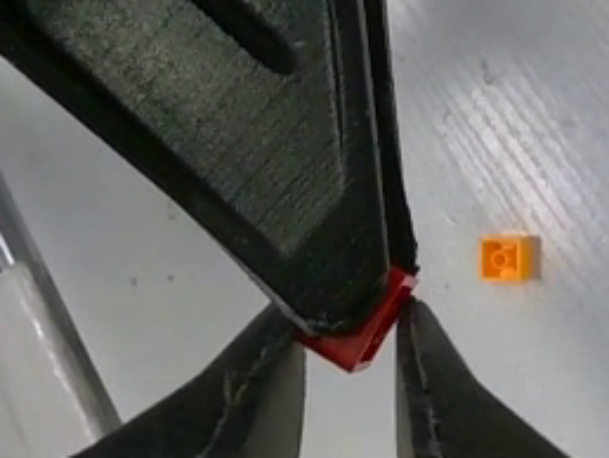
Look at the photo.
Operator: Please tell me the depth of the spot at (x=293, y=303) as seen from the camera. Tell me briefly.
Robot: Roughly 128 mm from the viewpoint.
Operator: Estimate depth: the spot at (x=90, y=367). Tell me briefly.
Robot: The depth is 462 mm.
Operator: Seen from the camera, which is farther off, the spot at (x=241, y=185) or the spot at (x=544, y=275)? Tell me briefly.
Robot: The spot at (x=544, y=275) is farther.
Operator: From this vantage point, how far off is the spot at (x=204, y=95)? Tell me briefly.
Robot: It's 129 mm away.
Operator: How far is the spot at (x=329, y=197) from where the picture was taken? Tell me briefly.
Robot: 126 mm or so.
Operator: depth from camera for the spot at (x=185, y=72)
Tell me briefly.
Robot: Somewhere near 129 mm.
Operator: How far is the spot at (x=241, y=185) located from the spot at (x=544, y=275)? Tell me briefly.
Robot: About 223 mm, straight-line.
